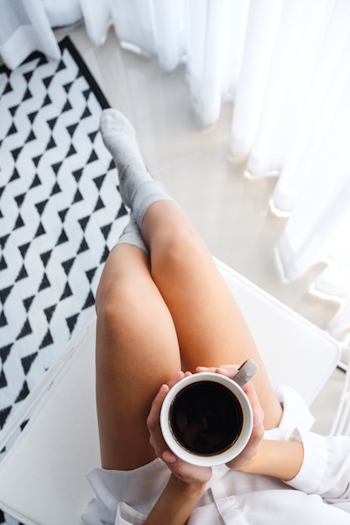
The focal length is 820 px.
(1) distance the gray sock @ <130, 164> and the white ceramic mug @ <206, 418>
Solution: 0.54 meters.
(2) Find the true width of the white ceramic mug.
Solution: 0.10 meters.
